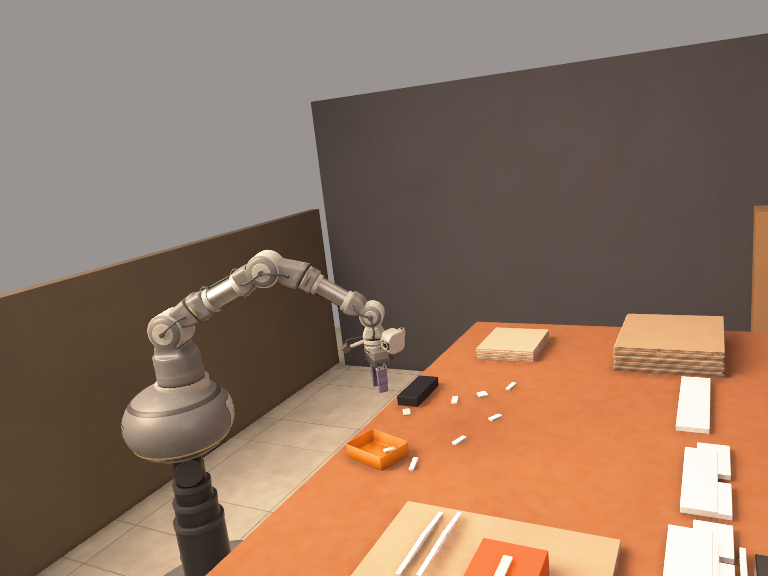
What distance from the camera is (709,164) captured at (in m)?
3.403

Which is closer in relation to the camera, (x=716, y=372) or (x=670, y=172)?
(x=716, y=372)

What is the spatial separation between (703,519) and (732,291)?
2414mm

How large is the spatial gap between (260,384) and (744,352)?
2754mm

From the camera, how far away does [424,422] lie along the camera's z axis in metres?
2.128

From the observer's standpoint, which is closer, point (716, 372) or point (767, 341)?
point (716, 372)

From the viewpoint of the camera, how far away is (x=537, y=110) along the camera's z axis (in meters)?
3.731

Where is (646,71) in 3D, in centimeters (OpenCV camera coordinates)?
(141.9, -117.1, 342.4)

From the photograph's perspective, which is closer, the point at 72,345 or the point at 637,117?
the point at 72,345

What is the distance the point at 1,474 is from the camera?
2590 mm

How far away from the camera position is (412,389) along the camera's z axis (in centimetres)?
231.6

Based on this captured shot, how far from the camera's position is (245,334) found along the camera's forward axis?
154.87 inches

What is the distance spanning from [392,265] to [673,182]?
185.3 cm

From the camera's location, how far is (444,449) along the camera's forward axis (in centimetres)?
193.4

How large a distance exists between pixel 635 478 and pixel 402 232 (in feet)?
9.385

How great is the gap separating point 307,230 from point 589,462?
10.182 ft

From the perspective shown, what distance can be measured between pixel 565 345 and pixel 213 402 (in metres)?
1.503

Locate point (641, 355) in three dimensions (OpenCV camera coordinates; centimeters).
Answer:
(94.3, 24.7, 231.8)

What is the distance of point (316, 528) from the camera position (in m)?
1.610

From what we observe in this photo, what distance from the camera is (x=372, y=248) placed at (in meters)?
4.477

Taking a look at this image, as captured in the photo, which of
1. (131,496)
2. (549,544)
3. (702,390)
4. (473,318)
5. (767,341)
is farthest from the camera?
(473,318)

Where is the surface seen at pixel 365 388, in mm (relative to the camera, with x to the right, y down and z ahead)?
(-127, 691, 4357)

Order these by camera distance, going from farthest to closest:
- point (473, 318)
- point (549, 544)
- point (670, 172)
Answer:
point (473, 318) → point (670, 172) → point (549, 544)
